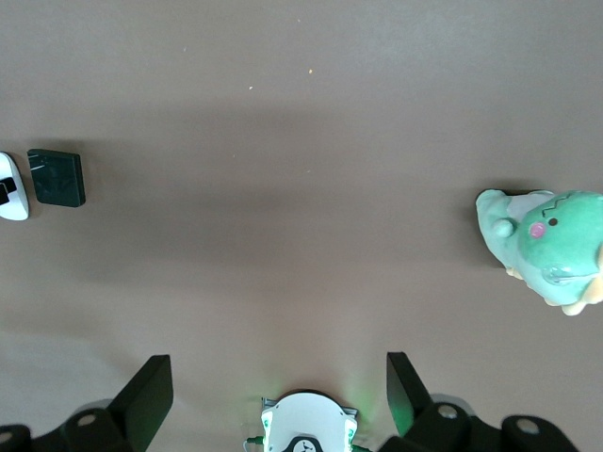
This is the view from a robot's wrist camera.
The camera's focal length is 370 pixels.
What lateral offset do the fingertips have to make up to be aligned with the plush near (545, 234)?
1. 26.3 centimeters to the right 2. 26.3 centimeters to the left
1.
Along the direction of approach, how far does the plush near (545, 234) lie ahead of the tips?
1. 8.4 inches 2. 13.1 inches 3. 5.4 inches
1.
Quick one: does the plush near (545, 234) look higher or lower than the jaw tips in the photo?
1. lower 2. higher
2.
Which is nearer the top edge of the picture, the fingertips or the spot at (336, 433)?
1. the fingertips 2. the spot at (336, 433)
1.
